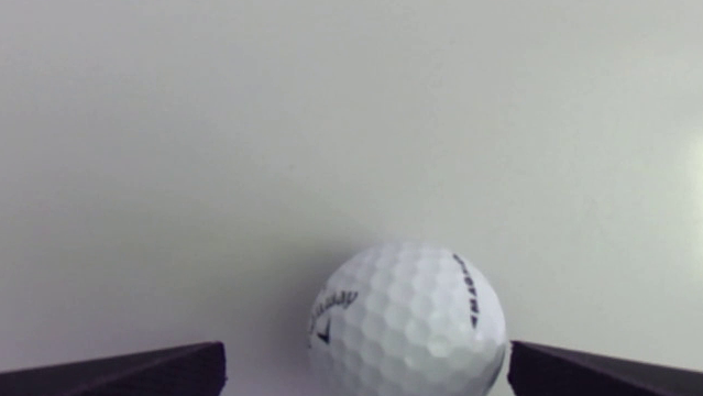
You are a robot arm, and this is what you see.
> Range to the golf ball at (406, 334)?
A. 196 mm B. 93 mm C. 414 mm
B
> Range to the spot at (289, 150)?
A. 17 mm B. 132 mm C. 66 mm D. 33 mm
B
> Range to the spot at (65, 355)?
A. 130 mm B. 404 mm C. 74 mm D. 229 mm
A
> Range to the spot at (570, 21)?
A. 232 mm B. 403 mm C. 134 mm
C
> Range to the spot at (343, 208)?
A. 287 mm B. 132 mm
B
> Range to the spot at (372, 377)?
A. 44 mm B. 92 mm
B
